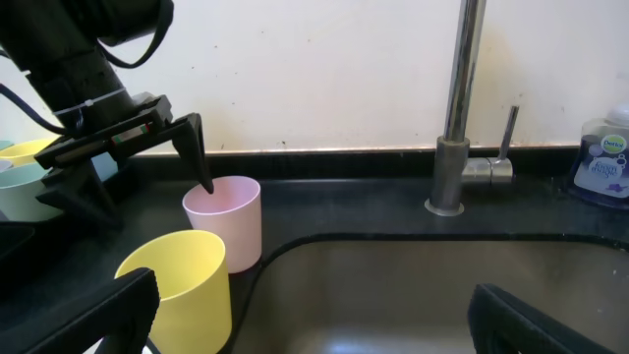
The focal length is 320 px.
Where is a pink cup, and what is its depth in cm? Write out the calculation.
Pixel: (239, 221)
Opposite edges: (193, 226), (260, 223)
Apparent size = sqrt((260 - 193)^2 + (226 - 223)^2) = 67 px
Physical size: about 6.4 cm
Depth = focal length * physical size / apparent size = 320 * 6.4 / 67 = 30.6 cm
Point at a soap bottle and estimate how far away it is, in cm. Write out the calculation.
Pixel: (597, 181)
Opposite edges: (598, 119), (598, 204)
Apparent size = 204 - 119 = 85 px
Physical size: about 10.7 cm
Depth = focal length * physical size / apparent size = 320 * 10.7 / 85 = 40.3 cm
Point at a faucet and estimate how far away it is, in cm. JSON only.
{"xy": [459, 170], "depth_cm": 38.2}
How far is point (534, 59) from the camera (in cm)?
43.3
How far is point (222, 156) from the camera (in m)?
0.49
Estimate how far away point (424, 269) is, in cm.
34.5
